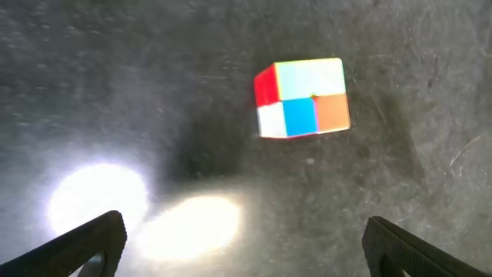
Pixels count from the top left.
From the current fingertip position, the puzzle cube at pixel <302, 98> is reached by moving 1.4 in to the right, 0.8 in up and 3.4 in forward.
